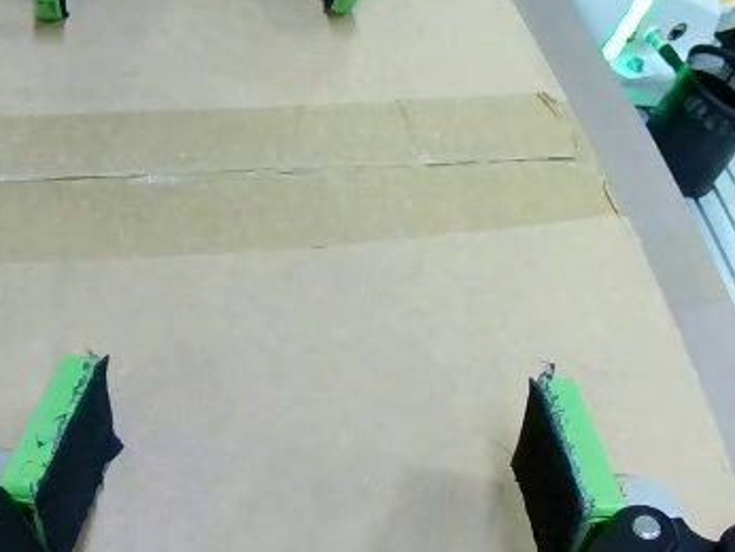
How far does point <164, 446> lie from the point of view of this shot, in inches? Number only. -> 5.8
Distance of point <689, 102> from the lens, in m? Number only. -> 0.568
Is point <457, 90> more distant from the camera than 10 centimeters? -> Yes
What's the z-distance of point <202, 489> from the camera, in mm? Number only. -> 144
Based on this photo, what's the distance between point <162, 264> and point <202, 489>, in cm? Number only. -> 5.8
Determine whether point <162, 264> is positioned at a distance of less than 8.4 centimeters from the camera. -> No
